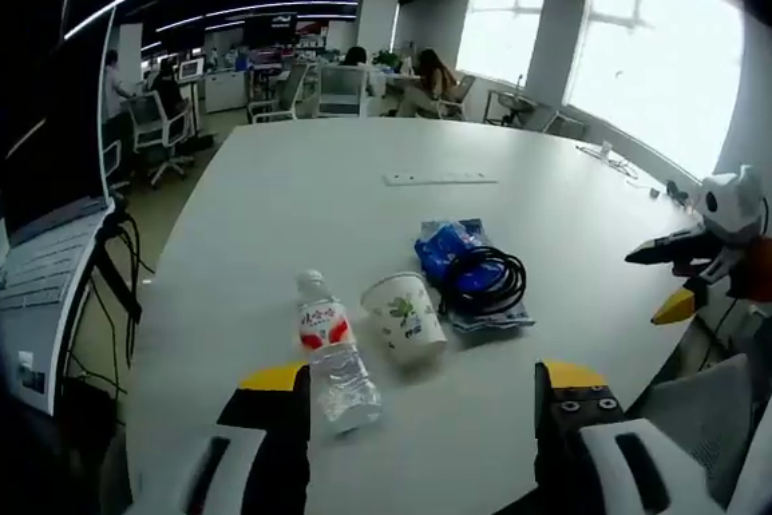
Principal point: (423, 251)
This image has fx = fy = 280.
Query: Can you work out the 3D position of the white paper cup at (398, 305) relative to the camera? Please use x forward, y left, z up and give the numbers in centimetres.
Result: [26.6, 2.4, -6.0]
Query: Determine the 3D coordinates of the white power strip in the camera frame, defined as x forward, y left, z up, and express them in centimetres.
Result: [60.9, 6.7, 14.4]
